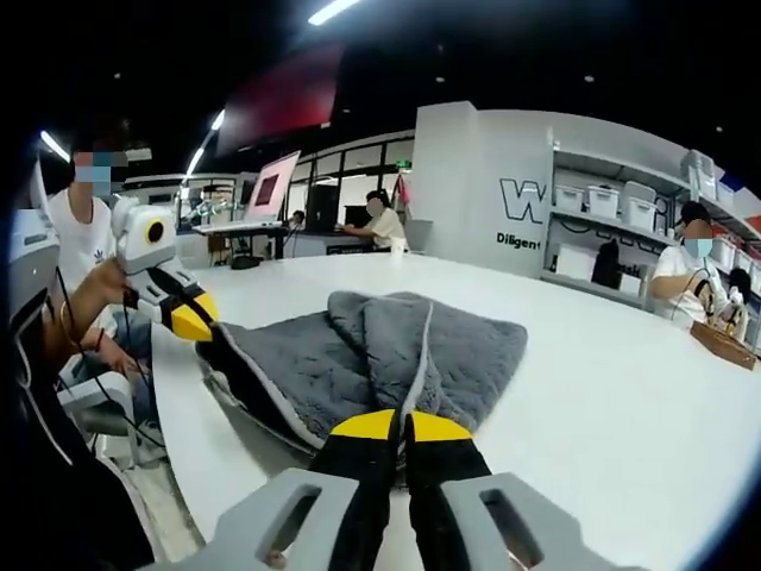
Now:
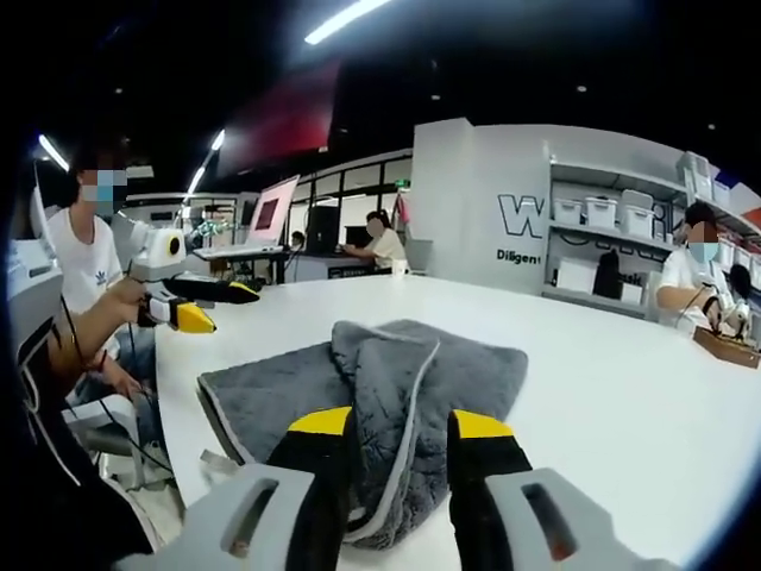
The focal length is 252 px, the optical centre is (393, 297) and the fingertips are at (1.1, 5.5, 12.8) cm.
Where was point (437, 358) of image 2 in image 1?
[436, 327]
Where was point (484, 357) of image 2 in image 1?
[484, 329]
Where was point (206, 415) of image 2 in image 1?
[204, 382]
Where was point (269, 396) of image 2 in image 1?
[269, 359]
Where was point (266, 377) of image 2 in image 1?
[269, 341]
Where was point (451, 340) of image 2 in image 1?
[450, 312]
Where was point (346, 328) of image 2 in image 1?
[344, 296]
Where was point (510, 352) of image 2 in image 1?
[509, 326]
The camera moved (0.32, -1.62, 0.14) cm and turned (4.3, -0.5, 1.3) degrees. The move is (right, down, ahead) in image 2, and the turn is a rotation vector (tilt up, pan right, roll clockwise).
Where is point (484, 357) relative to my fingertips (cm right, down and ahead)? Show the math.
Match in image 1: (484, 329)
Lens distortion: too large to triangulate
Estimated depth ≈ 32.5 cm
Right of the camera ≈ 12.5 cm
Down from the camera ≈ 8.3 cm
Offset = (right, down, depth) - fingertips = (12.5, 8.3, 32.5) - (1.1, 5.5, 12.8) = (11.4, 2.8, 19.7) cm
Between the fingers? no
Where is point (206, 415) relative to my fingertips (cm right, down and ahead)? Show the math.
Match in image 1: (204, 382)
Lens distortion: too large to triangulate
Estimated depth ≈ 16.8 cm
Right of the camera ≈ -17.6 cm
Down from the camera ≈ 11.1 cm
Offset = (right, down, depth) - fingertips = (-17.6, 11.1, 16.8) - (1.1, 5.5, 12.8) = (-18.7, 5.6, 4.0) cm
Between the fingers? no
